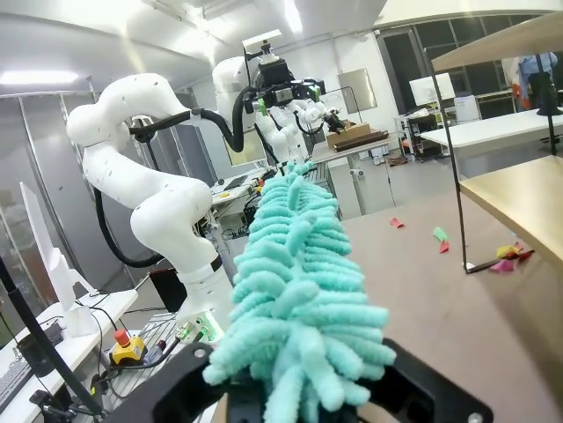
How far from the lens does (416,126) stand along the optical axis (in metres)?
4.92

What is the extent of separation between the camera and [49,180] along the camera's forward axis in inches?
109.76

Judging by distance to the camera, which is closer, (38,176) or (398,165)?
(38,176)

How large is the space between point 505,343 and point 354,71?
19.160 feet

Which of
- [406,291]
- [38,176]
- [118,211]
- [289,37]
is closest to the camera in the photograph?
[406,291]

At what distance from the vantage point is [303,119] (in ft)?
7.11

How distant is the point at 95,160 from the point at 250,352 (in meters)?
0.76

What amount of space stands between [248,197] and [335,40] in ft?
14.14

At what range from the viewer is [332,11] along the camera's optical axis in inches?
153.81

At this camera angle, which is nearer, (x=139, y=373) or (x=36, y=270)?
(x=139, y=373)

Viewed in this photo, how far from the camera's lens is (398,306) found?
1.524ft

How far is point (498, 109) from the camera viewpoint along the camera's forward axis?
16.690 ft

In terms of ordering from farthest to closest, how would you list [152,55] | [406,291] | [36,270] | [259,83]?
[152,55] > [36,270] > [259,83] > [406,291]

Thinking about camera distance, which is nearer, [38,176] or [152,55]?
[38,176]

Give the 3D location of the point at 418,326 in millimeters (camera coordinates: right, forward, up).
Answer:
(194, 405, -150)

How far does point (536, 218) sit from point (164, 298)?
91.78 inches

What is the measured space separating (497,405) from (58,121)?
161.71 inches

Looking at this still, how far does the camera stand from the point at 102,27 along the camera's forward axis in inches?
80.71

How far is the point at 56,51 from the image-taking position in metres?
2.03

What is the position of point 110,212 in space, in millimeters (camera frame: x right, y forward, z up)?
(-2161, 3598, 96)

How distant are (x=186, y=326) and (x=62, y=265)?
420 millimetres

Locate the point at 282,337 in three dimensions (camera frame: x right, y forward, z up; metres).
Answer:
(0.000, 0.087, -0.034)

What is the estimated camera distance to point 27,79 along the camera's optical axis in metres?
2.15
